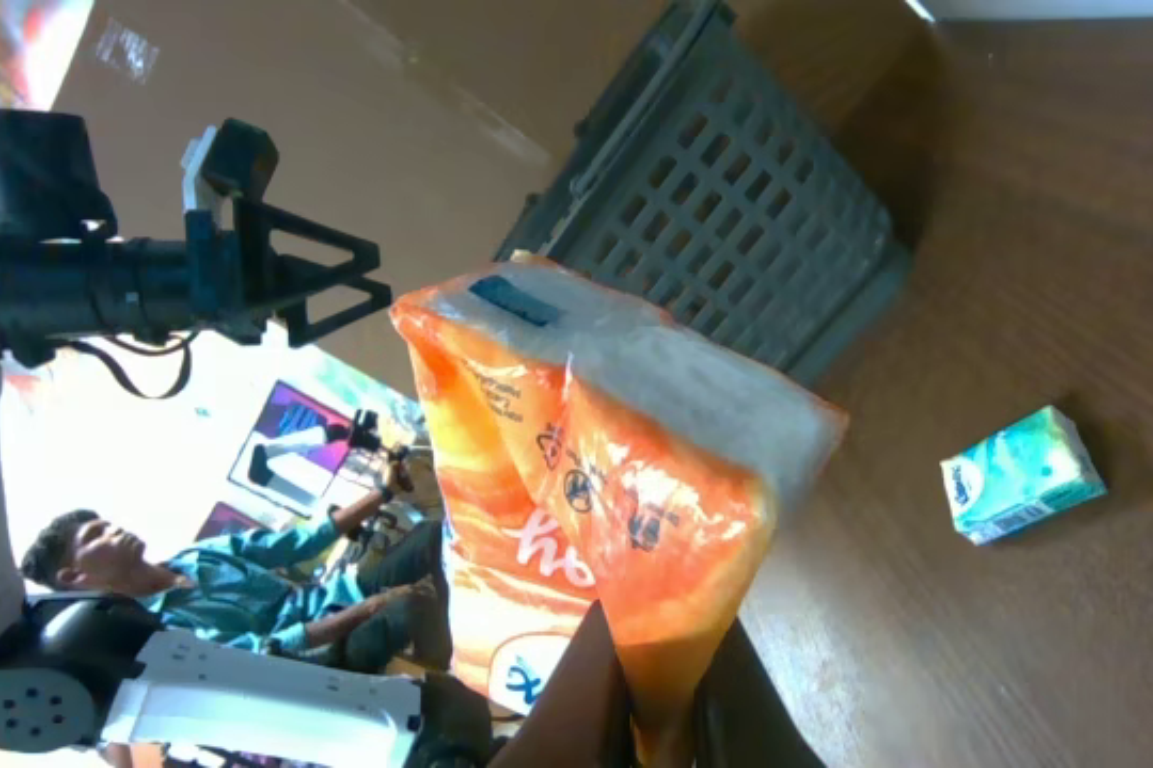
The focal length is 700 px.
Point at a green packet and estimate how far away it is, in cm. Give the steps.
Location: (1023, 476)
Edges: (953, 513), (1082, 446)
Size in the image = √((1082 - 953)² + (513 - 446)²) = 145 px
Actual size ≈ 7.6 cm
Distance from the camera = focal length × actual size / size in the image = 700 × 7.6 / 145 = 36.7 cm
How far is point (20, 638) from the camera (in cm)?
44.1
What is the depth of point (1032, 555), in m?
0.379
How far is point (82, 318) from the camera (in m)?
0.394
